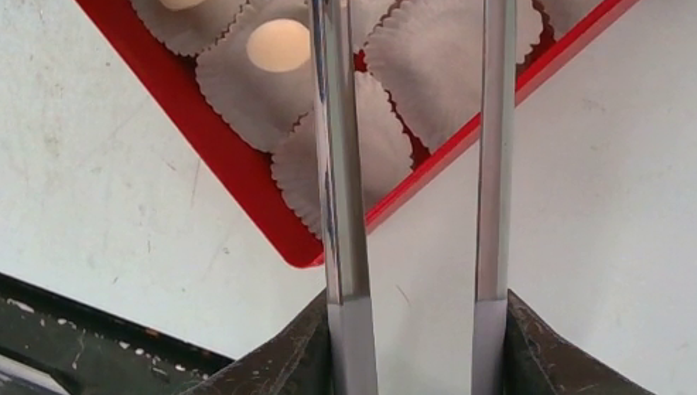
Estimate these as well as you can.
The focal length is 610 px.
Prompt: Depth reading at the box at column 226, row 169 (centimetres)? Tell me briefly.
Response: 33.8 centimetres or so.

Prompt: Depth reading at point column 465, row 164 (centimetres)? Tell me briefly.
Response: 32.6 centimetres or so.

Prompt: Depth reading at point column 327, row 10 (centimetres)? Tell me briefly.
Response: 12.0 centimetres or so.

